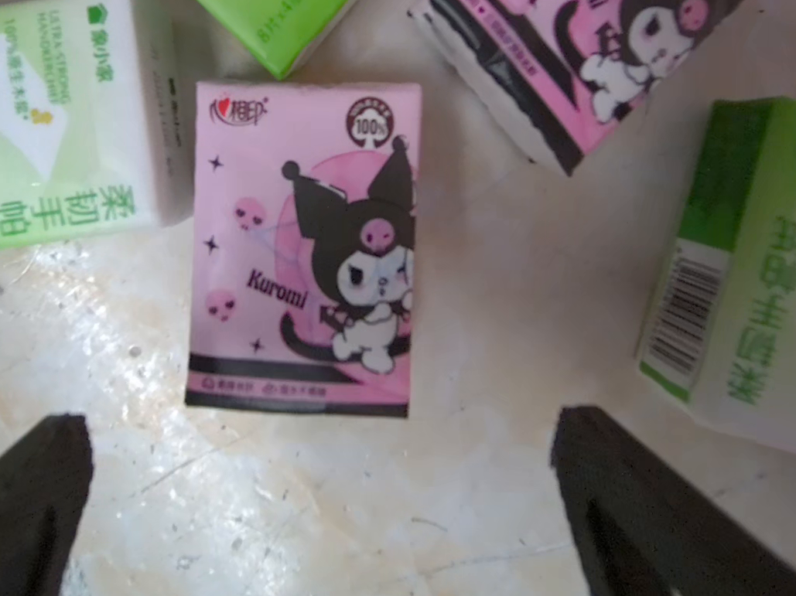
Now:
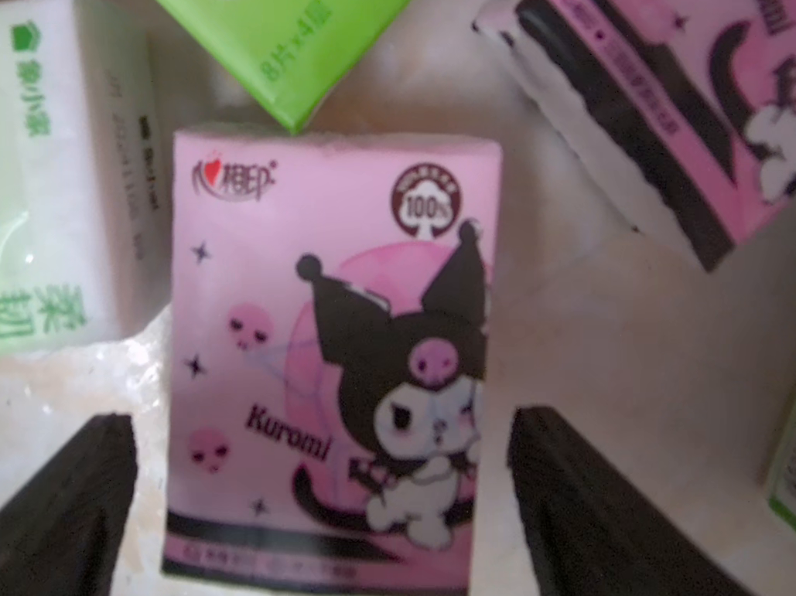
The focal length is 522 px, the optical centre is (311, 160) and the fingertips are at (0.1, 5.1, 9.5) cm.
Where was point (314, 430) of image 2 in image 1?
[295, 286]
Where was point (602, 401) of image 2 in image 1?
[514, 295]
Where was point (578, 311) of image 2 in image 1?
[493, 225]
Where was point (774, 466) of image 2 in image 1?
[643, 340]
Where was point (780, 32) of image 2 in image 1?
[598, 6]
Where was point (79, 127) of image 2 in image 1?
[133, 75]
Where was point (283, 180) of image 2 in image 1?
[272, 110]
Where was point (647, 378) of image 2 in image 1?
[547, 275]
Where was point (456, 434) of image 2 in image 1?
[395, 287]
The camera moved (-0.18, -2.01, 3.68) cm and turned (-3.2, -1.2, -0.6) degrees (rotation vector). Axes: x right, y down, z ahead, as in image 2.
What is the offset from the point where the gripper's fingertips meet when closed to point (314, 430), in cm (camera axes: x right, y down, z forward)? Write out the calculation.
Same point in image 1: (295, 286)
Lens distortion: small
With the camera's turn undone = (295, 286) rotated by (3.2, 1.2, 0.6) degrees = (305, 255)
Shift in y = 255 - 430 = -175 px
Pixels from centre = 255 - 160 = 95 px
Depth = (focal length × move down - pixels from centre × move ahead) / shift = (522 × (-2.01) - 95 × 3.68) / (-175) = (-1049.22 - 349.6) / (-175) = -1398.82 / (-175) = 8.0 cm
Right of the camera ≈ 0.0 cm
Down from the camera ≈ 3.9 cm
From the fingertips = (right, down, depth) - fingertips = (0.0, 3.9, 8.0) - (0.1, 5.1, 9.5) = (-0.1, -1.2, -1.5) cm
Is that point where the fingertips would close? maybe
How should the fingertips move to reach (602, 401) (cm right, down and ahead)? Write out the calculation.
Same point in image 1: (514, 295)
Lens distortion: small
With the camera's turn undone = (514, 295) rotated by (3.2, 1.2, 0.6) degrees = (523, 267)
Shift in y = 267 - 401 = -134 px
Pixels from centre = 267 - 160 = 107 px
Depth = (focal length × move down - pixels from centre × move ahead) / shift = (522 × (-2.01) - 107 × 3.68) / (-134) = (-1049.22 - 393.76) / (-134) = -1442.98 / (-134) = 10.8 cm
Right of the camera ≈ 6.1 cm
Down from the camera ≈ 4.6 cm
From the fingertips = (right, down, depth) - fingertips = (6.1, 4.6, 10.8) - (0.1, 5.1, 9.5) = (6.0, -0.5, 1.3) cm
Is that point where the fingertips would close? no
